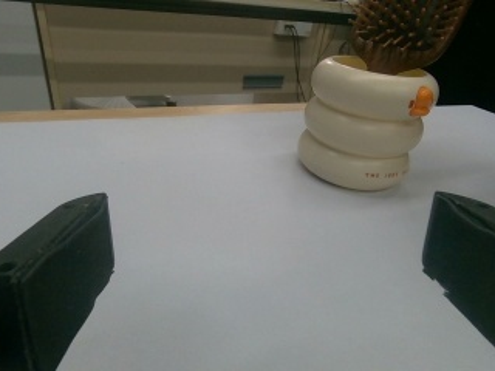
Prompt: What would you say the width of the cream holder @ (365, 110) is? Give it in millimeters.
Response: 98 millimeters.

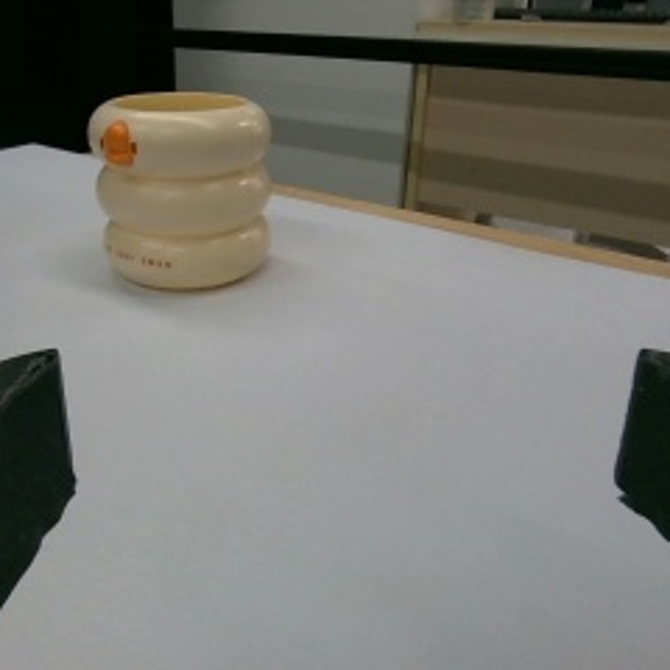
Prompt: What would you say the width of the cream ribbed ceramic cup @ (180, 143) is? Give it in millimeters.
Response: 96 millimeters.

